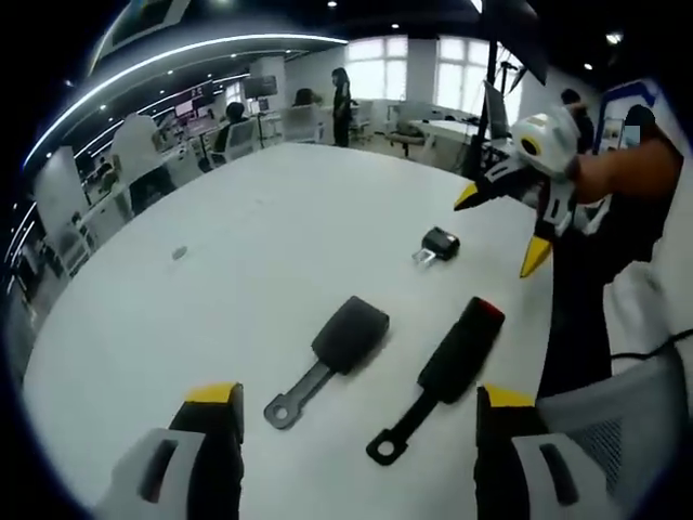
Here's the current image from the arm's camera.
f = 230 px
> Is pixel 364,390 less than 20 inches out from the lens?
yes
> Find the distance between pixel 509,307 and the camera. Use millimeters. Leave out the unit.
263
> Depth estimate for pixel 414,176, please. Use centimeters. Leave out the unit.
57
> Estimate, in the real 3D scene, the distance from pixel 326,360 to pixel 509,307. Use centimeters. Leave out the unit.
25
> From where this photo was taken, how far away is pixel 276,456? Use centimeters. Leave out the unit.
15
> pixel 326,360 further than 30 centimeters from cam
no
